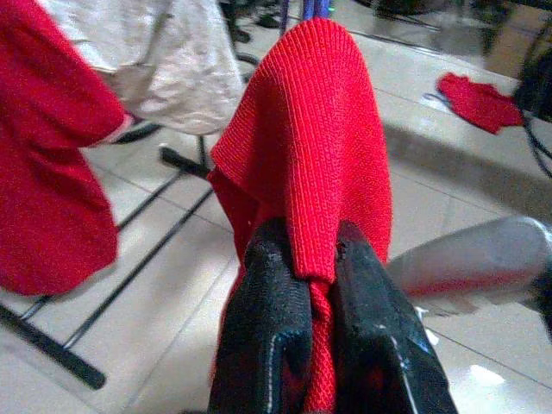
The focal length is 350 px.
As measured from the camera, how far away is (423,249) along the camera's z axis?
427mm

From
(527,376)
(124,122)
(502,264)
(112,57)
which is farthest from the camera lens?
(527,376)

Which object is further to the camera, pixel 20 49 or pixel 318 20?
pixel 20 49

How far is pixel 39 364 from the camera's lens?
2.517ft

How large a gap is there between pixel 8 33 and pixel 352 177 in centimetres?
48.1

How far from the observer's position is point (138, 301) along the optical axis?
0.87 metres

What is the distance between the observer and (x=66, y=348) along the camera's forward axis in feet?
2.57

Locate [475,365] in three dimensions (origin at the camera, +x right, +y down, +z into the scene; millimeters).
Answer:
(469, 370, 831)

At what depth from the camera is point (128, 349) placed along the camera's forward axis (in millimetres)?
803

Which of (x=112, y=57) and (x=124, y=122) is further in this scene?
(x=112, y=57)

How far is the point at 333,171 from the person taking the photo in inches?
2.78

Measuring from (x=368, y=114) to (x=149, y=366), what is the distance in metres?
0.85

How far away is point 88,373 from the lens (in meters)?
0.75

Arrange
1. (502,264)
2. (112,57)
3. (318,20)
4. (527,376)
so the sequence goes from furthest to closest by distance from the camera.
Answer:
(527,376) → (112,57) → (502,264) → (318,20)

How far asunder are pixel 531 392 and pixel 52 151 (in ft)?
3.57

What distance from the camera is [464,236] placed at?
0.39 m

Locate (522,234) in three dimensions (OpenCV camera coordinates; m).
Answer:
(0.242, 0.024, 0.347)

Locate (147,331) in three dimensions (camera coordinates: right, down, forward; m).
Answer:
(-0.314, 0.290, 0.832)

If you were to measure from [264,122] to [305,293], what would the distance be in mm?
45

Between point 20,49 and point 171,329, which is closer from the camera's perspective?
point 20,49

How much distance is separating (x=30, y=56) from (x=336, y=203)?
0.49 m

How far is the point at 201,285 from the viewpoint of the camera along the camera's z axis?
3.025 feet
